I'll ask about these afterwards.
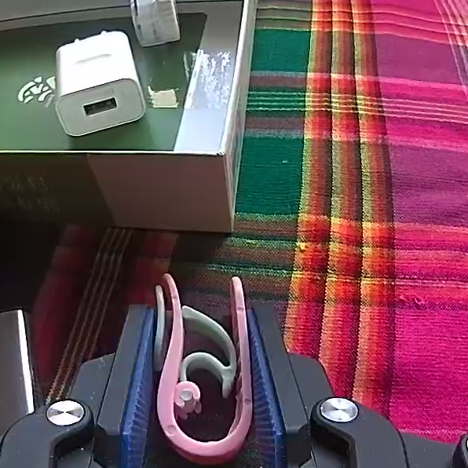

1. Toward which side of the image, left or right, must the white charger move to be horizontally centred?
right
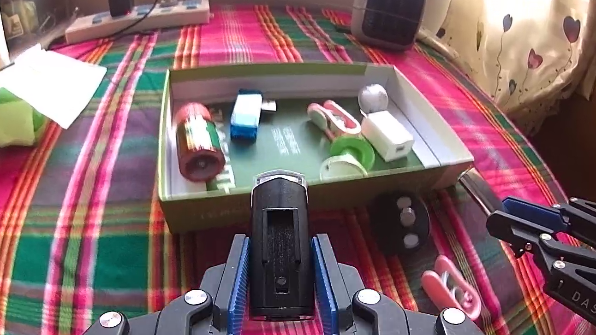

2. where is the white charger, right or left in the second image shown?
right
